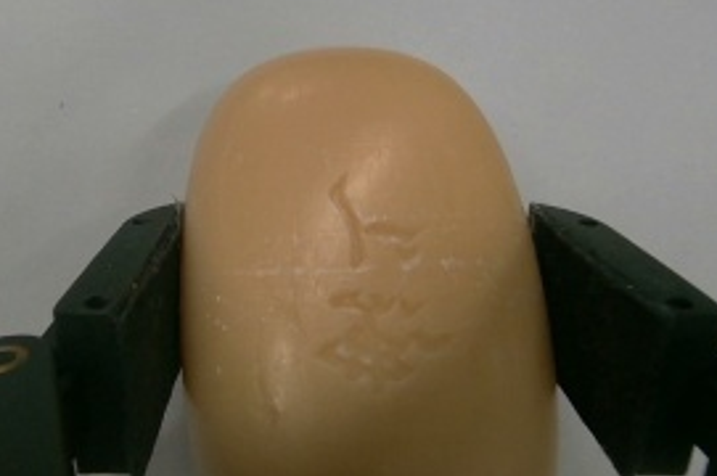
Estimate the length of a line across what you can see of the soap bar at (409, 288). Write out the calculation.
Physical span ≈ 5.2 cm
Endpoints: (183, 288), (538, 288)
Apparent span = 538 - 183 = 355 px
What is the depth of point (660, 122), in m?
0.132
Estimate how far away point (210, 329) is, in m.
0.079
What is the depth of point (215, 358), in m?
0.077
